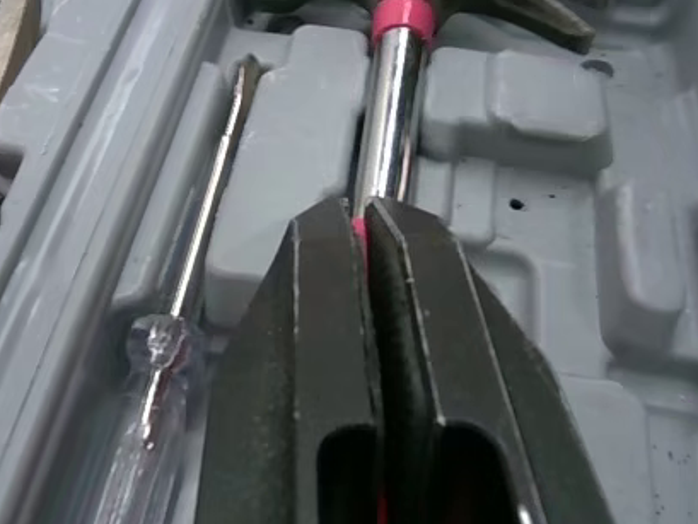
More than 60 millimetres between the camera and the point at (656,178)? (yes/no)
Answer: yes
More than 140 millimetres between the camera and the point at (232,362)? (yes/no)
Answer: no
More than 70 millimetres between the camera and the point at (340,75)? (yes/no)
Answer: yes
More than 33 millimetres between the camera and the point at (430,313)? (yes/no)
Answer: yes
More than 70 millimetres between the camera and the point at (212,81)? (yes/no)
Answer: yes
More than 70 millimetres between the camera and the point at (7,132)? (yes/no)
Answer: yes
